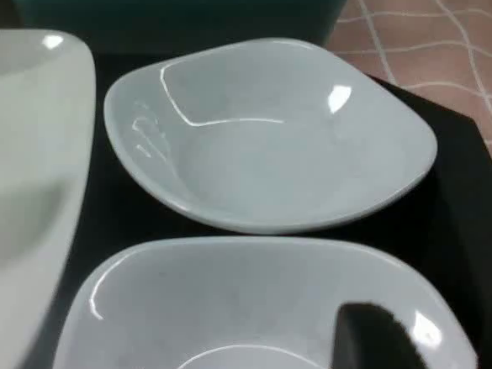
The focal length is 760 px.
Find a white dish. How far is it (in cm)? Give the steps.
Location: (263, 137)
Opposite edges: (122, 164), (410, 110)
Span in pixels = √((410 - 122)² + (164 - 110)²) = 293 px
Physical span ≈ 13.4 cm
Distance = focal length · physical span / span in pixels = 760 · 13.4 / 293 = 34.8 cm
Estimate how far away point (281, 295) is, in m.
0.28
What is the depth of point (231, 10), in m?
0.41
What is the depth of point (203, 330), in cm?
27.8
